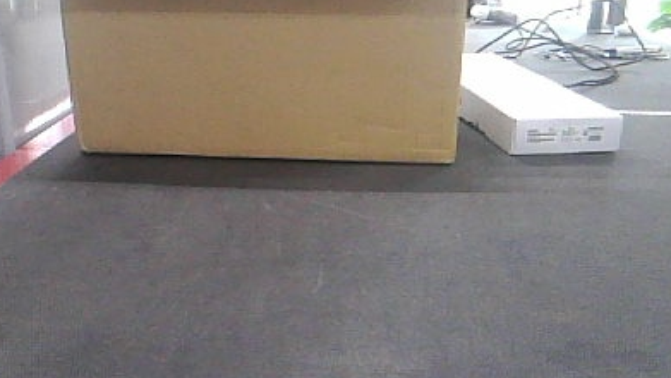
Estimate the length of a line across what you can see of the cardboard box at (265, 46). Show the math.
Actual size ~ 44.9 cm
Opposite edges: (65, 41), (461, 52)
Size in pixels = sqrt((461 - 65)**2 + (52 - 41)**2) = 396 px
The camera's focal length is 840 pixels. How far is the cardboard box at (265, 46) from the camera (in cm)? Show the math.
Depth = focal length * actual size / size in pixels = 840 * 44.9 / 396 = 95.2 cm
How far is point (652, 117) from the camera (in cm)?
126.9
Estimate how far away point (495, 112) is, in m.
1.105
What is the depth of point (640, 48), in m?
1.969
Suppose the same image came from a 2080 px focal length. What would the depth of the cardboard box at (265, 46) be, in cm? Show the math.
Depth = focal length * actual size / size in pixels = 2080 * 44.9 / 396 = 235.8 cm
